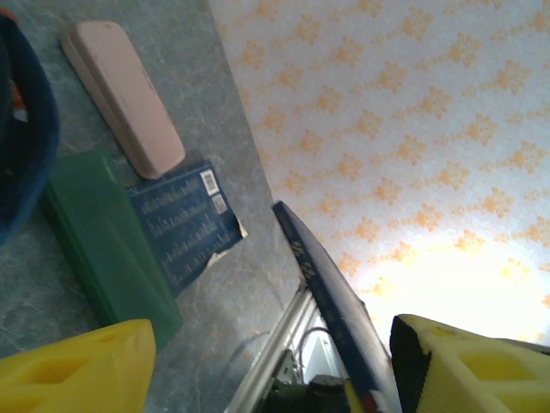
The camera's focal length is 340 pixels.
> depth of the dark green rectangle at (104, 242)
Depth: 11.6 inches.
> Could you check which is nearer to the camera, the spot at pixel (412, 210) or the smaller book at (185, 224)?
The smaller book at (185, 224).
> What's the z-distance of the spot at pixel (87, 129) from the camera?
That's 13.1 inches.
